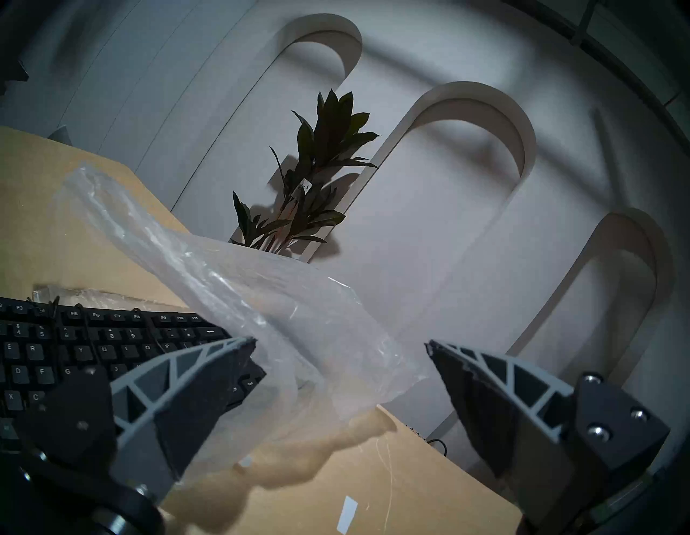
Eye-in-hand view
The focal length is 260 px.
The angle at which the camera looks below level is 7 degrees.
